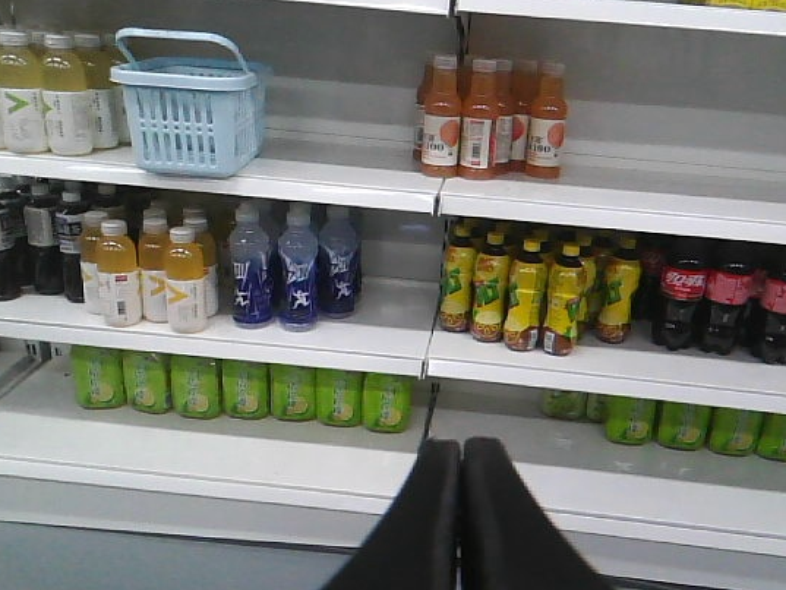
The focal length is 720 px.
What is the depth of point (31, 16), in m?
1.429
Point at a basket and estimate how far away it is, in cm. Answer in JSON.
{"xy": [188, 113], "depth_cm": 109.2}
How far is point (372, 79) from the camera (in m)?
1.436
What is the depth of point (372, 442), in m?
1.475
